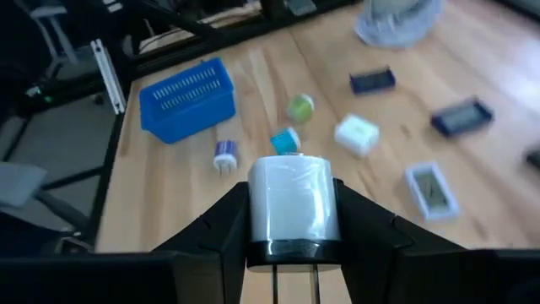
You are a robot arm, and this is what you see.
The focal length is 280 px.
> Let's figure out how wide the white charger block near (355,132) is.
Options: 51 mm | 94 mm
51 mm
